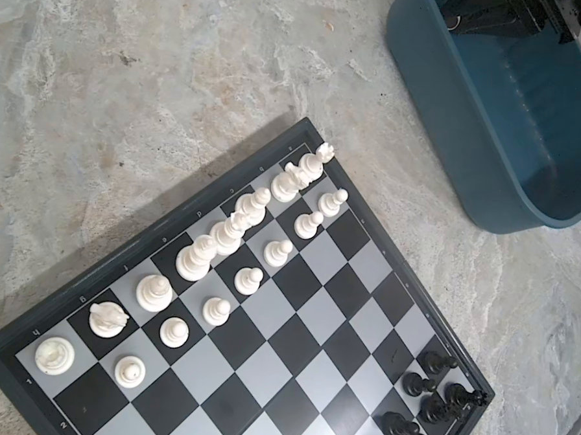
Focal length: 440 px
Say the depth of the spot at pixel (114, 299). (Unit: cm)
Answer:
24.1 centimeters.
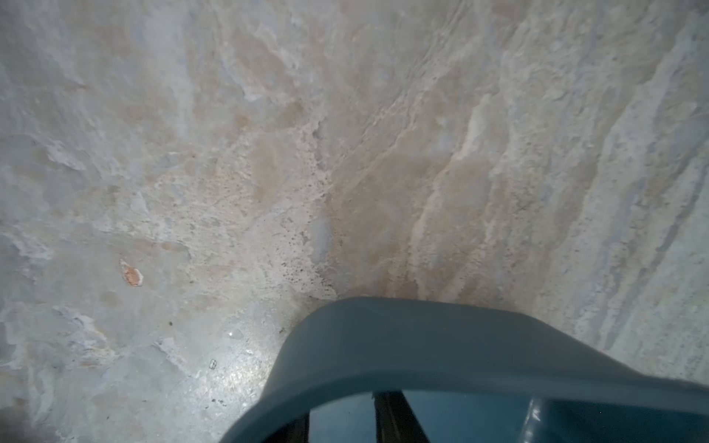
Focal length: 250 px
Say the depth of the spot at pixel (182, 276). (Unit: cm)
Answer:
11.5 centimeters.
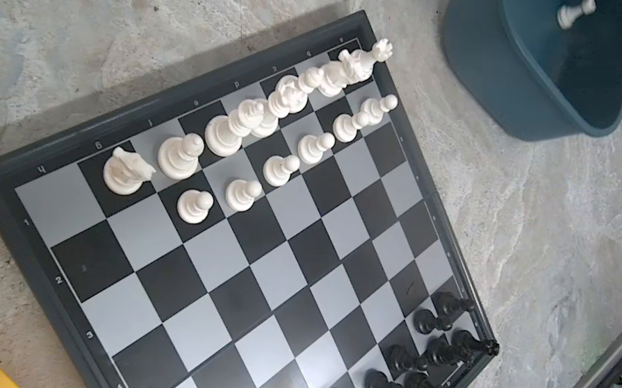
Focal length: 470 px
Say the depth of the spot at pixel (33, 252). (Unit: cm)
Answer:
19.6 centimeters.
